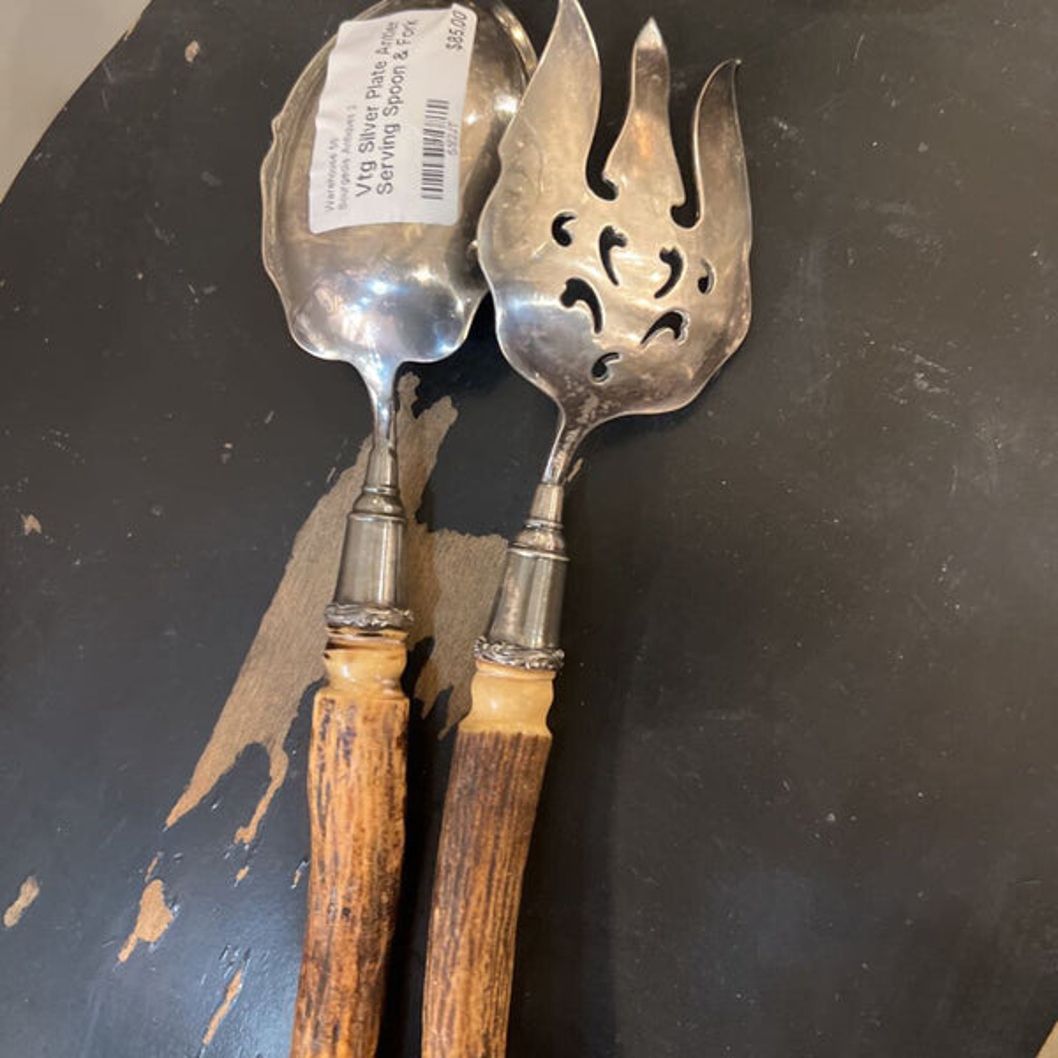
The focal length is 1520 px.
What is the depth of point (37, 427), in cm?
42.9
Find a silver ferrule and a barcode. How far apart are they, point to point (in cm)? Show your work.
Silver ferrule: at (374, 551), depth ≈ 36.7 cm
Barcode: at (434, 149), depth ≈ 38.5 cm
Offset in the image plane ≈ 10.3 cm
Depth offset = 38.5 - 36.7 = 1.8 cm
Total distance = √(offset in the image plane² + depth offset²) = √(10.3² + 1.8²) = 10.5 cm
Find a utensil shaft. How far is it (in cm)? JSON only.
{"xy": [498, 794], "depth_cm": 35.8}
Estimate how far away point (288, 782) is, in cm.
40.6
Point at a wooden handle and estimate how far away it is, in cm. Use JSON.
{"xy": [351, 845], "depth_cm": 36.2}
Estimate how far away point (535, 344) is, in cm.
37.4
